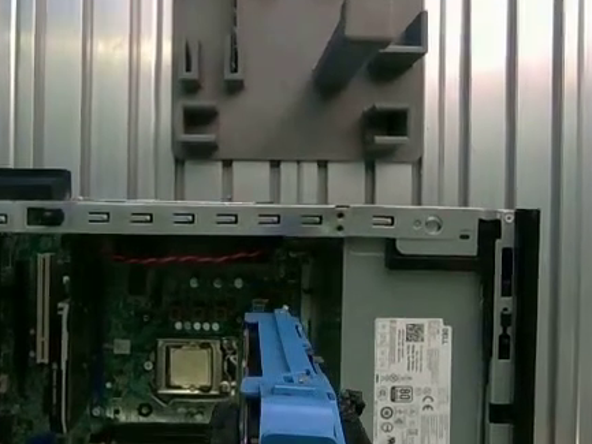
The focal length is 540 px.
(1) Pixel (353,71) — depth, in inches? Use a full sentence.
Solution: Looking through the camera, pixel (353,71) is about 15.8 in away.
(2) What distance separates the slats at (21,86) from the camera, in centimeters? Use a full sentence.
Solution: The slats at (21,86) has a depth from the camera of 42.9 cm.
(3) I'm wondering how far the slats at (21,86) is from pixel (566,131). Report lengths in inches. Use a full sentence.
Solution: Measured point to point, pixel (566,131) and the slats at (21,86) are 18.1 in apart.
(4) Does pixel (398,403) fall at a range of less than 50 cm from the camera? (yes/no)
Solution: Yes.
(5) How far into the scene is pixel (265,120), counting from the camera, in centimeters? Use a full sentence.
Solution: From the viewpoint of this photo, pixel (265,120) is 44.1 cm away.
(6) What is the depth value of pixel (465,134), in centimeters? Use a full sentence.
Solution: The depth of pixel (465,134) is 46.6 cm.
